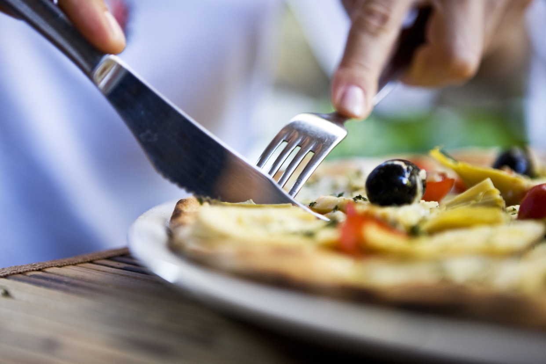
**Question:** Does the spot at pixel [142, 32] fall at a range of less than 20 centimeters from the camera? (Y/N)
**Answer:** N

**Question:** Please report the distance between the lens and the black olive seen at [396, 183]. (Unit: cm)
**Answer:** approximately 24.3 centimeters

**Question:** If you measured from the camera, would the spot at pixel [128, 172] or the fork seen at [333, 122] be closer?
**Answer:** the fork seen at [333, 122]

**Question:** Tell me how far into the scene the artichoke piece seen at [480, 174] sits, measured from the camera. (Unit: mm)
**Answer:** approximately 291 millimeters

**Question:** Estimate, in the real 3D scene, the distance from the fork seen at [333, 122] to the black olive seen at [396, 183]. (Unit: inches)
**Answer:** approximately 2.4 inches

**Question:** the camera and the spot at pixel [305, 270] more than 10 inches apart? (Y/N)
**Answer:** N

